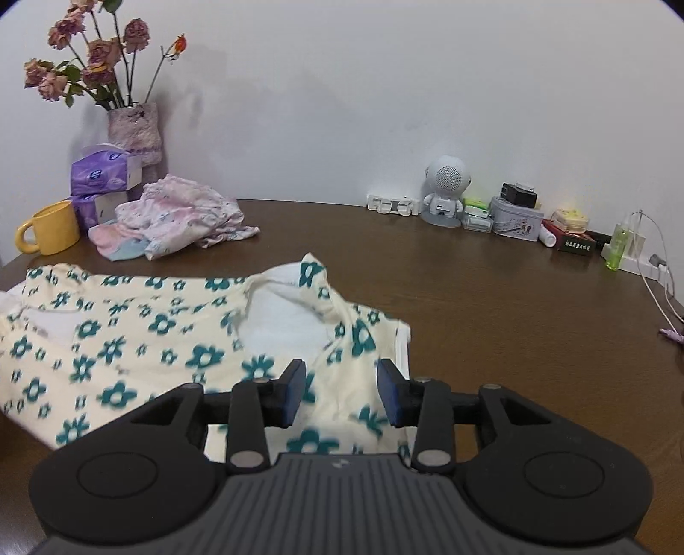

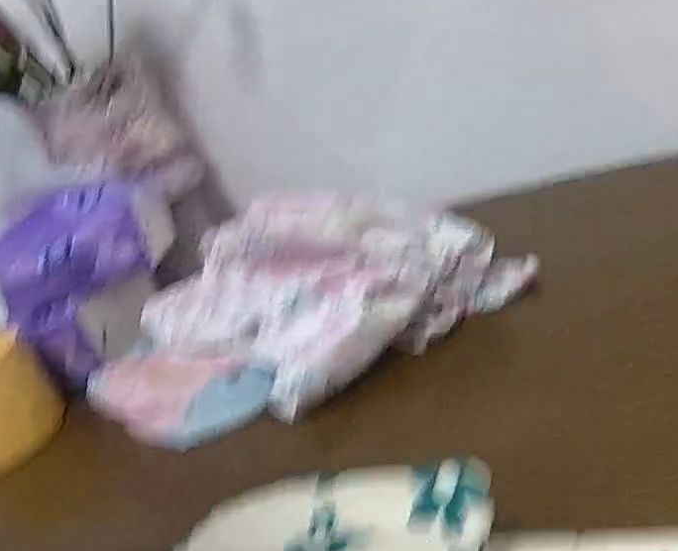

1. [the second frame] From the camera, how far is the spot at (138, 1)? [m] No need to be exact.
0.70
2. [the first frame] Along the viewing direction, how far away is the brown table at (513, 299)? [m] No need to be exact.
0.36
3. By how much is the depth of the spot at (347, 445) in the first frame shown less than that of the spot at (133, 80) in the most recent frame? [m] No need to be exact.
0.48
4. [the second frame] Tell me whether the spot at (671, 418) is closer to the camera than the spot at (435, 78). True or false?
true
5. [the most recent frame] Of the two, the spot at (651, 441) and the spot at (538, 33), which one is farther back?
spot at (538, 33)
